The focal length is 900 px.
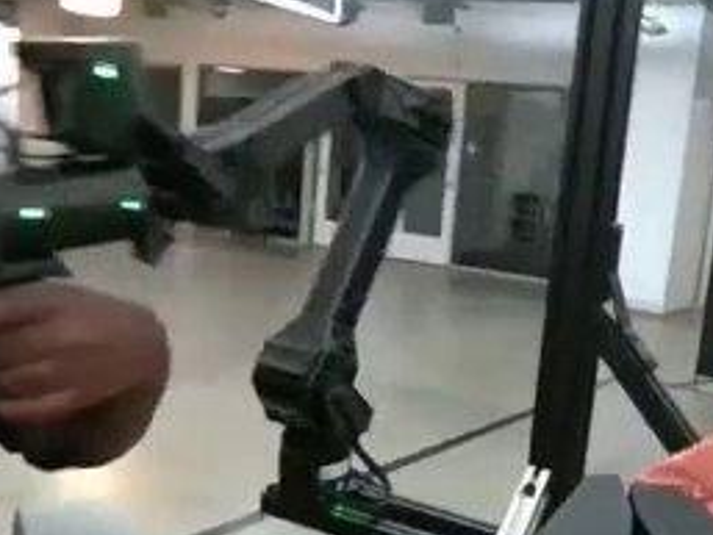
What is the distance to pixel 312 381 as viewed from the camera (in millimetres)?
782

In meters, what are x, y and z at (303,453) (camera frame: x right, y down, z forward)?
(-0.044, 0.168, 0.810)

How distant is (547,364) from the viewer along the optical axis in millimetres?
636

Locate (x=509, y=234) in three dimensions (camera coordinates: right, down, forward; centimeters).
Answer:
(90.0, -19.3, 515.1)

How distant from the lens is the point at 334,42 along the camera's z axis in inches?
212.03

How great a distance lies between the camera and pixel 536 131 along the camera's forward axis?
5.058 meters

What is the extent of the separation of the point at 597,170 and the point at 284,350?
0.335m

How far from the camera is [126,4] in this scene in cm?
557.3

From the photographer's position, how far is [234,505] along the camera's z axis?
9.783 feet

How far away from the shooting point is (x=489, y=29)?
202.26 inches

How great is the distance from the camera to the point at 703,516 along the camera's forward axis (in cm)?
8.3

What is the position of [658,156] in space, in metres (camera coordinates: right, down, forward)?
(1.681, -0.624, 4.793)

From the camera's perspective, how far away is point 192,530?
9.226 ft

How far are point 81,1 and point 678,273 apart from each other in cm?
364.9
